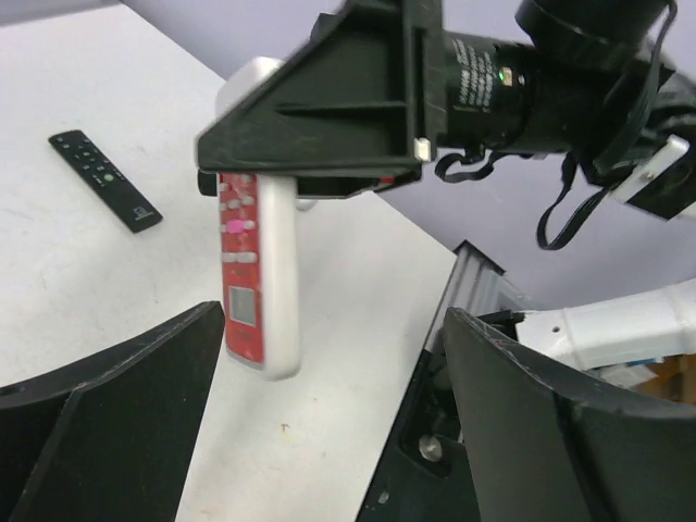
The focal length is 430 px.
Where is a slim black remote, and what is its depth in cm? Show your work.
Pixel: (73, 146)
Edge pixels: (61, 133), (149, 226)
Span in the image = √((149 - 61)² + (226 - 133)²) = 128 px
True span ≈ 15.2 cm
Distance from the camera = focal length · true span / span in the image = 430 · 15.2 / 128 = 51.1 cm
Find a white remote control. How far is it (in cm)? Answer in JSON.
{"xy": [257, 203], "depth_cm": 16.4}
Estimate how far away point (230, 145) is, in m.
0.155
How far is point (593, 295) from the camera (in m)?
0.707
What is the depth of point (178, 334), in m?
0.112
